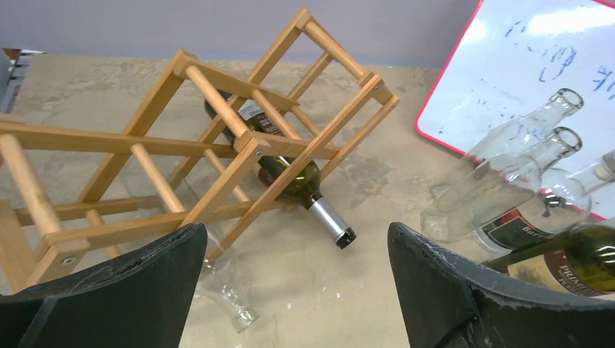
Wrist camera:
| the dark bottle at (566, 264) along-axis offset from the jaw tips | 3.0 inches |
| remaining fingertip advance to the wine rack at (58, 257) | 0.5 inches |
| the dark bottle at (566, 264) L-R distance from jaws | 11.4 inches right |
